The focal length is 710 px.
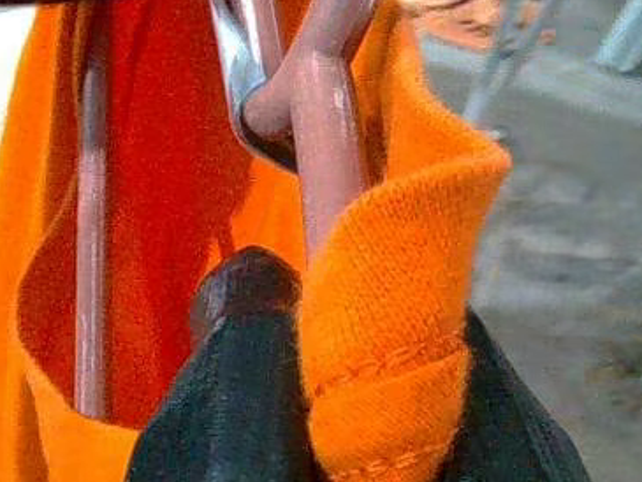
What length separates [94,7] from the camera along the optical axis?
17.4cm

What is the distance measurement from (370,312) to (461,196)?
0.47 inches

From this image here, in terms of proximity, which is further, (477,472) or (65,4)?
(65,4)

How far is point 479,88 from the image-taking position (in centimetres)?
100.6

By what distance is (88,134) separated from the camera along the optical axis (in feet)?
0.553

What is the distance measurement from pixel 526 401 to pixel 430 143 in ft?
0.083

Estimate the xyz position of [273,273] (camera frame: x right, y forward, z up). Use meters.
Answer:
(-0.006, 0.082, -0.004)

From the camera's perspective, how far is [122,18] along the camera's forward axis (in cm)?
17.6

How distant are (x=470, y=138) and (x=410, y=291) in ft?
0.053

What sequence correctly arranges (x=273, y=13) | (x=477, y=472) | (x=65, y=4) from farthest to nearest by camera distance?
1. (x=65, y=4)
2. (x=273, y=13)
3. (x=477, y=472)

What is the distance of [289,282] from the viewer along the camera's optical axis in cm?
8.1

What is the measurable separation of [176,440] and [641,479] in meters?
1.074

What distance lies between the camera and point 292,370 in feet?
0.214

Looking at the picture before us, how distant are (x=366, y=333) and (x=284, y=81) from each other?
1.56 inches

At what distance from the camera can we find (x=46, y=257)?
6.23 inches

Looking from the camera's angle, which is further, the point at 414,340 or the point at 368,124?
the point at 368,124

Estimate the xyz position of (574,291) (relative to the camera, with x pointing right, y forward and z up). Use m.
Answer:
(0.410, 1.186, -0.082)

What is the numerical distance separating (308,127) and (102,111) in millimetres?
108

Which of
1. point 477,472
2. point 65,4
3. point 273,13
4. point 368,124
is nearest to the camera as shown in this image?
point 477,472

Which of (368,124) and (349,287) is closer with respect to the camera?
(349,287)

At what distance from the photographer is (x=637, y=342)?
1.143 m

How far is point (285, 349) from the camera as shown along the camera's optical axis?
0.222 feet

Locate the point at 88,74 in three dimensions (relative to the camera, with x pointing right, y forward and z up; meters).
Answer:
(-0.058, 0.174, 0.041)
